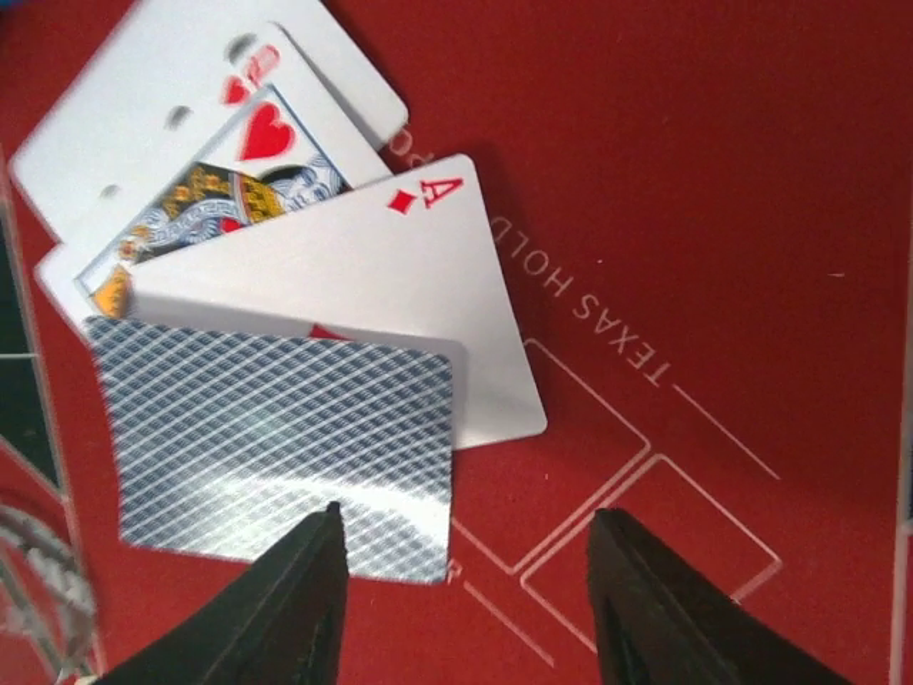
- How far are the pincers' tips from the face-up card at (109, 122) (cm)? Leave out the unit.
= 12.3
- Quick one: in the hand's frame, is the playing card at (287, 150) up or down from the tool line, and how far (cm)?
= 5.7 up
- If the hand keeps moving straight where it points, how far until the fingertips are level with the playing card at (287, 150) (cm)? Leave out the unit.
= 5.3
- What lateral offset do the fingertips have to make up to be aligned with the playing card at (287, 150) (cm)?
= 3.9 to the left
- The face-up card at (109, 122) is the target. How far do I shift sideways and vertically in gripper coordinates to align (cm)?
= 8.4 to the left, then 6.2 up
